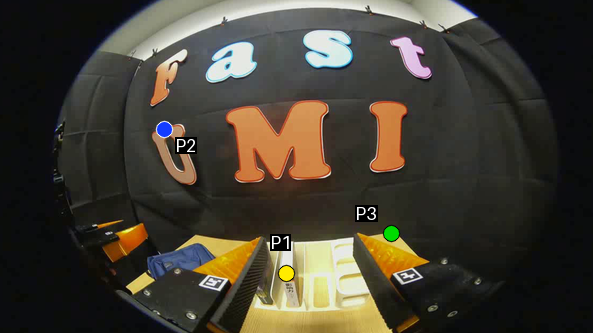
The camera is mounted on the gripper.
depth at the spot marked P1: 305mm
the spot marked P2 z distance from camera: 589mm
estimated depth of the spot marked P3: 715mm
